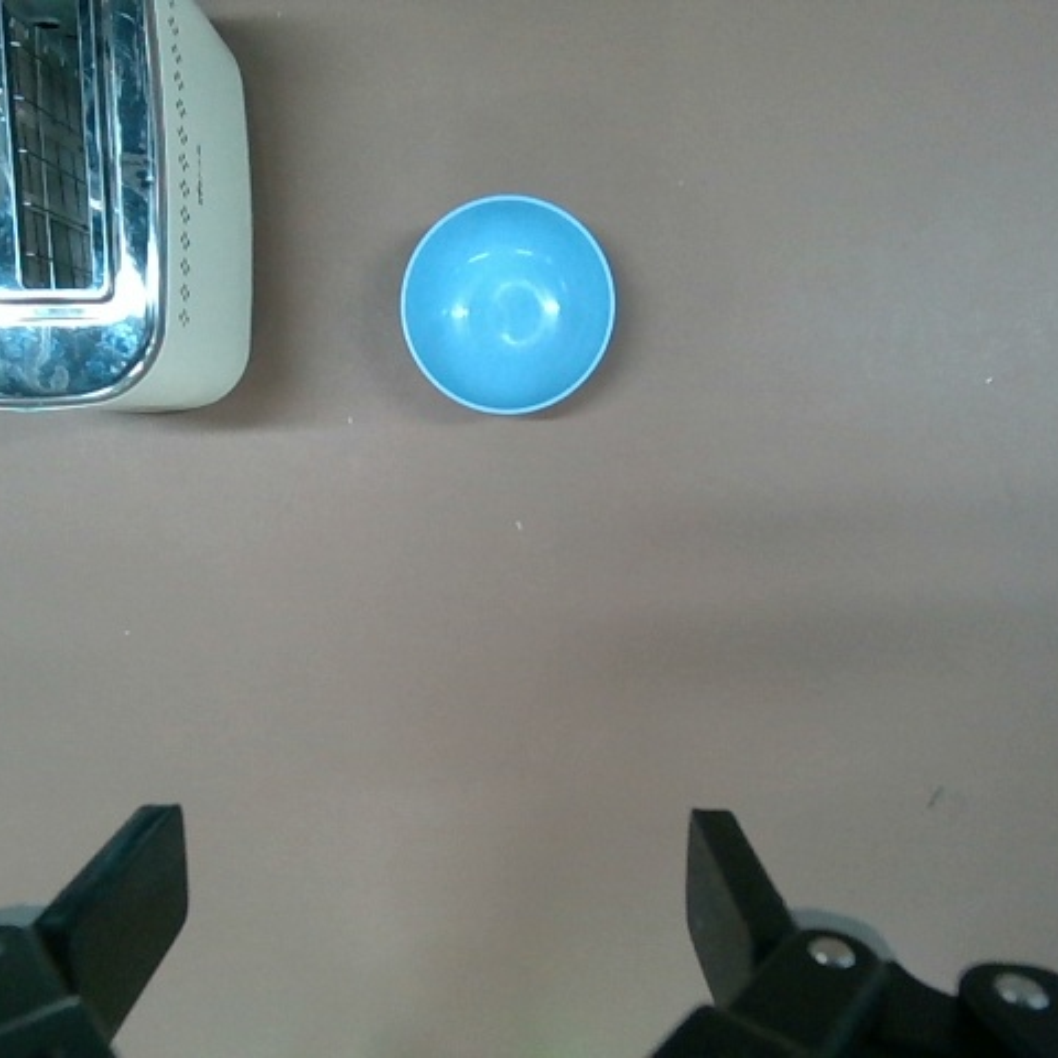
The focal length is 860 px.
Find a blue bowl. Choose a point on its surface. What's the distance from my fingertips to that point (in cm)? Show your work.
Where the fingertips would meet: pixel (436, 861), depth ≈ 16.4 cm
Blue bowl: pixel (510, 285), depth ≈ 57.8 cm
Forward = object depth − fingertip depth = 57.8 − 16.4 = 41.4 cm
Right of the fingertips ≈ 2.4 cm
Down from the fingertips ≈ -23.4 cm
Straight-line distance = √(forward² + right² + down²) = √(41.4² + 2.4² + (-23.4)²) = 47.6 cm
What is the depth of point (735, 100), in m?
0.568
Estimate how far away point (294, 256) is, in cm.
58.6
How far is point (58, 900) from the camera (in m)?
0.117
